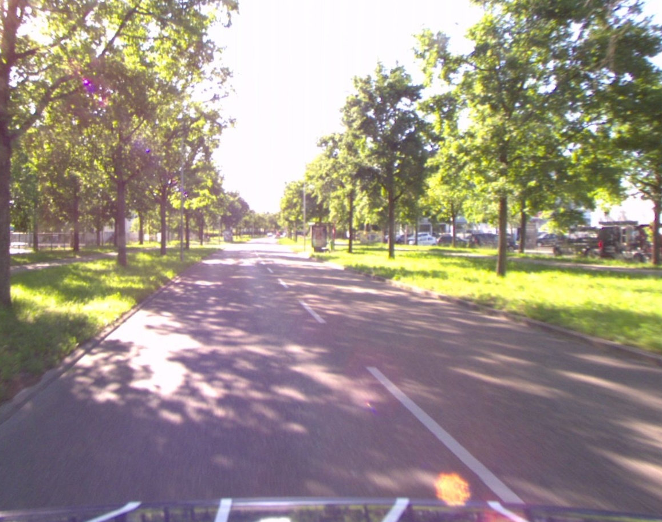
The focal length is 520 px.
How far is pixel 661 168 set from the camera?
2514 cm

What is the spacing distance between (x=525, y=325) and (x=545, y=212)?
665 centimetres

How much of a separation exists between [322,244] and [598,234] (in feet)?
62.5

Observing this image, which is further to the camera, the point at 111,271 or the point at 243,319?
the point at 111,271

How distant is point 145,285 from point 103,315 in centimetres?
550

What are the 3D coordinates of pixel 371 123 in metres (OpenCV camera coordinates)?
(1.67, -6.78, 26.23)

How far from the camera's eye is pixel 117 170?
19.8 metres

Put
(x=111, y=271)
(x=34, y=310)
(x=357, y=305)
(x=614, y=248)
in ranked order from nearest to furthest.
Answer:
1. (x=34, y=310)
2. (x=357, y=305)
3. (x=111, y=271)
4. (x=614, y=248)

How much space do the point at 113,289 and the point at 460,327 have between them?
8.88 m

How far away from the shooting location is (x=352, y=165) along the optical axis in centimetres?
2641

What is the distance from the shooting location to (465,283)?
15.9 m

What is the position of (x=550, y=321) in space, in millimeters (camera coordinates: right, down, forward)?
(3526, 1000, 9858)

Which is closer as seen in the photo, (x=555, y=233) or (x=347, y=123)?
(x=555, y=233)

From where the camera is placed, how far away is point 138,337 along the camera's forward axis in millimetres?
8253

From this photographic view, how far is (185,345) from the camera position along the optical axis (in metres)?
7.66

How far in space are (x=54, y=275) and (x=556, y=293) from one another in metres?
15.1

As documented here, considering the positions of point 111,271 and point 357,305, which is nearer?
point 357,305

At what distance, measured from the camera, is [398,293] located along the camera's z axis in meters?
15.3

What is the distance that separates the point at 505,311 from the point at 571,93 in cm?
659

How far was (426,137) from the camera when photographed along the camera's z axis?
2708 cm

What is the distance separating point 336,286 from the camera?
16.4 metres

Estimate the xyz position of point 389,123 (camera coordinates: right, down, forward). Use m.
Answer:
(2.43, -6.49, 25.38)

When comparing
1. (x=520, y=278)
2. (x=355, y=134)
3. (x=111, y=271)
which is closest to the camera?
(x=520, y=278)
